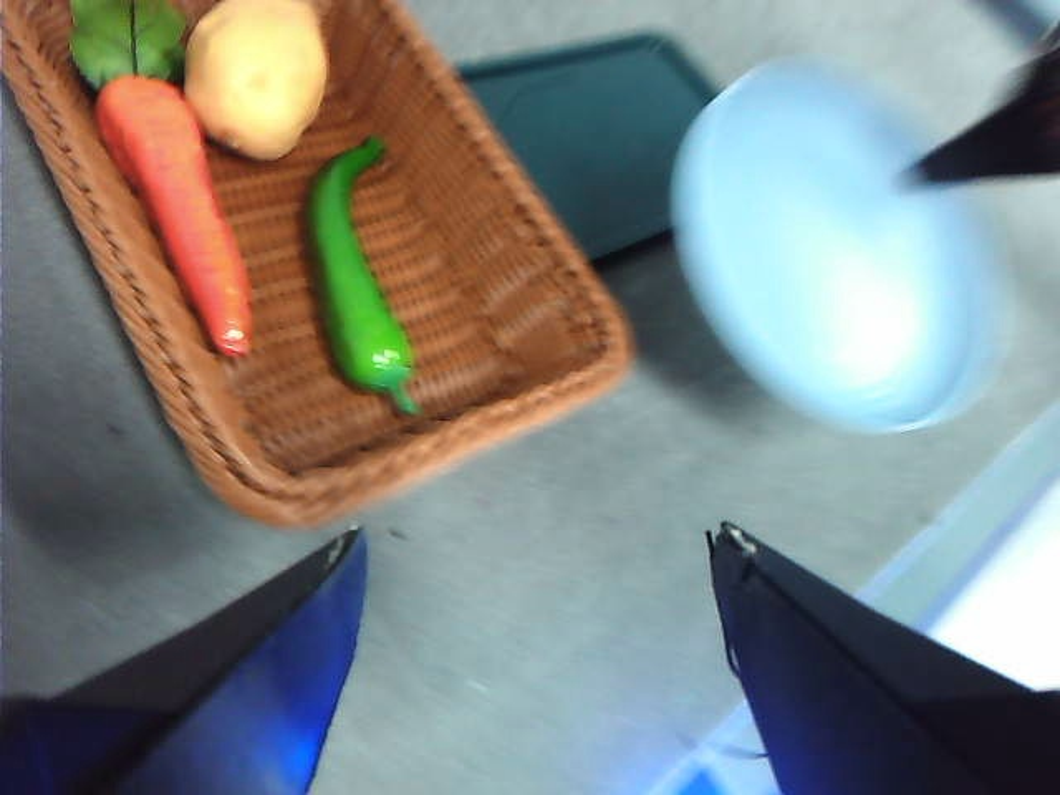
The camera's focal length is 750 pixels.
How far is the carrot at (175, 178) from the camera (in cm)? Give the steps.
True size ≈ 12.8 cm
Edge pixels: (124, 77), (251, 330)
Apparent size = √((251 − 124)² + (330 − 77)²) = 283 px
Depth = focal length × true size ÷ apparent size = 750 × 12.8 ÷ 283 = 33.9 cm
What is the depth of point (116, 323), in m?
0.332
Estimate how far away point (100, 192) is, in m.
0.291
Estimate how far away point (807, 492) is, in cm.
42.8
